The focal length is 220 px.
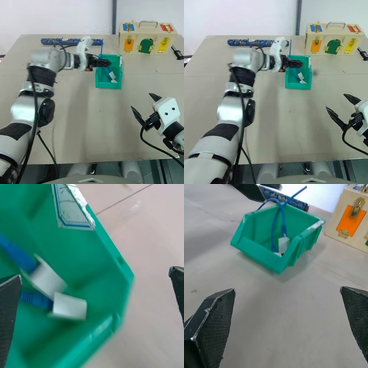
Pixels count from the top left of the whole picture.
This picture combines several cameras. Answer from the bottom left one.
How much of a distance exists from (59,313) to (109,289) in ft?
0.162

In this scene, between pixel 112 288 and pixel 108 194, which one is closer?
pixel 112 288

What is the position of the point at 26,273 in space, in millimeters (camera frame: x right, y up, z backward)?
(-61, 3, -200)

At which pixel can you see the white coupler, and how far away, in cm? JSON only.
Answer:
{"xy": [47, 279], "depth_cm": 20.5}

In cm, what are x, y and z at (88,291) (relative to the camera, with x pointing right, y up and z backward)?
(-0.4, -1.5, -21.7)

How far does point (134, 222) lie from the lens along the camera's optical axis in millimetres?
353

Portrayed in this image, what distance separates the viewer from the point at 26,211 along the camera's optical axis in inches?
8.71

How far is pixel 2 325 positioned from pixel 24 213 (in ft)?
0.568

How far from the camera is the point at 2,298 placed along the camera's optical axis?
76 mm

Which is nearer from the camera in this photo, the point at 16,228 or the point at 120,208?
the point at 16,228

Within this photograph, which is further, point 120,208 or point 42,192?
point 120,208

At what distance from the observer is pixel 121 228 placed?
12.95 inches

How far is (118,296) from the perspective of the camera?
7.64 inches

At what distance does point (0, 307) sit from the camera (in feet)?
0.243

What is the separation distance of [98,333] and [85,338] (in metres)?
0.014

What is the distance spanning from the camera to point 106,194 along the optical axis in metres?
0.339

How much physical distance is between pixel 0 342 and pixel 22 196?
0.173 meters

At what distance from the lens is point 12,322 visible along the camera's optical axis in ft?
0.291
